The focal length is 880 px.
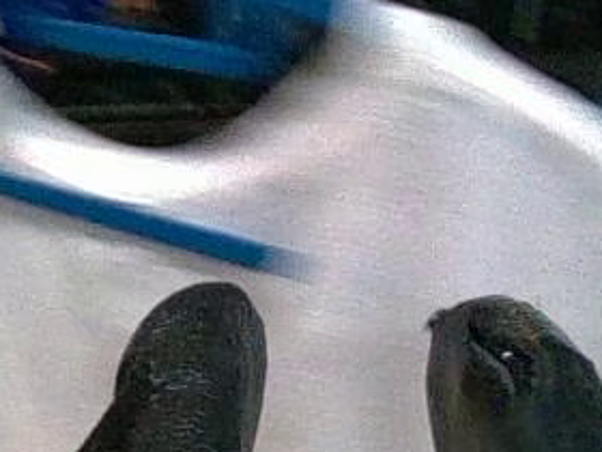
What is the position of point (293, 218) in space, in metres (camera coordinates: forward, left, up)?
(0.237, 0.002, 0.002)

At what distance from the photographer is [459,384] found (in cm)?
9.2

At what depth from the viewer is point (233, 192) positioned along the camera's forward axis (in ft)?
0.799

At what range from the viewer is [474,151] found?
22.2 centimetres

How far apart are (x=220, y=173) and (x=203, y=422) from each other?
0.576ft

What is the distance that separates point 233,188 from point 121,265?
0.043 m

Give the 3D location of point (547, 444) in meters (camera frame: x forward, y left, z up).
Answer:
(0.070, -0.020, -0.018)

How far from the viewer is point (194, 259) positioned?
24.9 cm

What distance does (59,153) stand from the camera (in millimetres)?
261

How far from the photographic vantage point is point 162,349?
0.082m

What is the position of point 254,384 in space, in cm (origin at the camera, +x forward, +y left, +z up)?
(9.1, 0.5, -1.7)

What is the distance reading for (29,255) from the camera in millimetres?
269

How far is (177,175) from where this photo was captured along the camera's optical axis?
0.819 ft

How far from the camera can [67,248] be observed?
26.4cm
